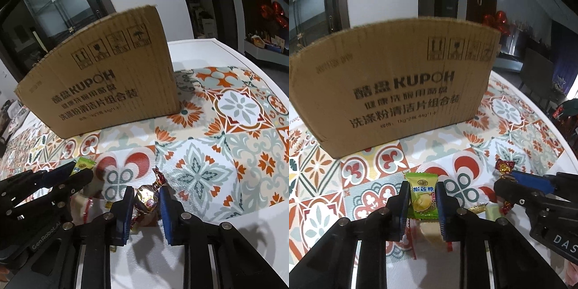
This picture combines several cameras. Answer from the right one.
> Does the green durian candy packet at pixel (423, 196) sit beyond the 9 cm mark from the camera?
yes
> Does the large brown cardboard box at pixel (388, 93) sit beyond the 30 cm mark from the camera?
no
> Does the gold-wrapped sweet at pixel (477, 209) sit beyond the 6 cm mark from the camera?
yes
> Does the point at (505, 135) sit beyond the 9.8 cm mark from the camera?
yes
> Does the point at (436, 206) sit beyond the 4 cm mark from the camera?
yes
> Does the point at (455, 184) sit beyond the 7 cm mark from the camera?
yes
